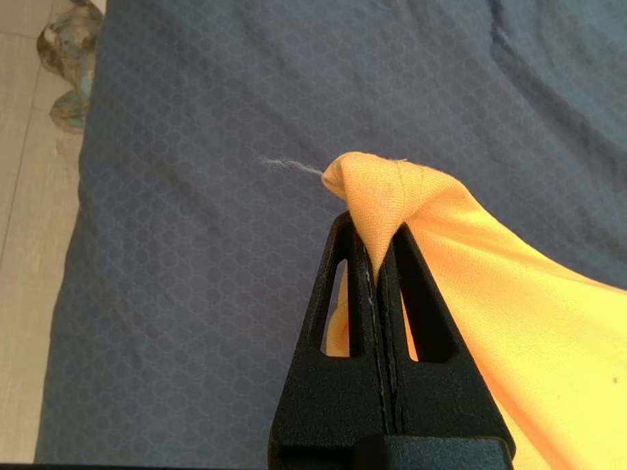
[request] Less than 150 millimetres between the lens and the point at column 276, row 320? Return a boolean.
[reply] false
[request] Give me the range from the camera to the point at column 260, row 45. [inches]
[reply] 8.3 inches, roughly.
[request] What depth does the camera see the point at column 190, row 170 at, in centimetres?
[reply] 20.0 centimetres or so.
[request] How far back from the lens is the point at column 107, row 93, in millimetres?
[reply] 209 millimetres.
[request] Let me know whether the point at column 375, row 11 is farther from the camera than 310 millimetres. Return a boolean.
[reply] false
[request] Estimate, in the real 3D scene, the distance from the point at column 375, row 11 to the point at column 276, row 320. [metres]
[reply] roughly 0.158 metres
